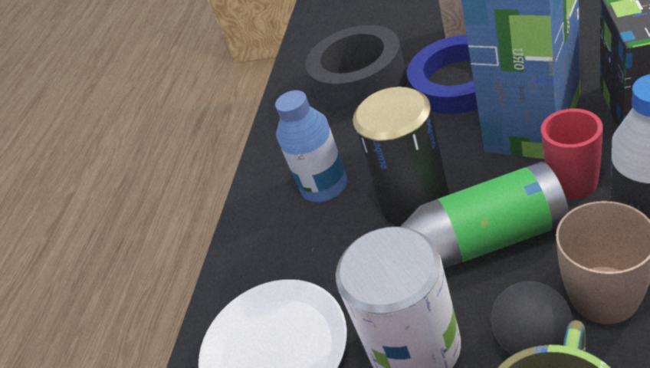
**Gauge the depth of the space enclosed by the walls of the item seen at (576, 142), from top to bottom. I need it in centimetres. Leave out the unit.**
6

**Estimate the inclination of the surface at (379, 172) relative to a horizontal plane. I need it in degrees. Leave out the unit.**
90

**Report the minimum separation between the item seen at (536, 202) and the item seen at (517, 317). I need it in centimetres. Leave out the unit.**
5

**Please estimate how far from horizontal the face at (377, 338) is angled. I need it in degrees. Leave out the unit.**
90

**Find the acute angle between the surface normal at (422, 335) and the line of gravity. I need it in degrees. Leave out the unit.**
90

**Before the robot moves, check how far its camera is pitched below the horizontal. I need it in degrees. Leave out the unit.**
42

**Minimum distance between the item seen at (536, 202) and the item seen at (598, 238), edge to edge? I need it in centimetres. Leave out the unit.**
3

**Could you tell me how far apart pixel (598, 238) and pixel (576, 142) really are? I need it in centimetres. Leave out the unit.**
11

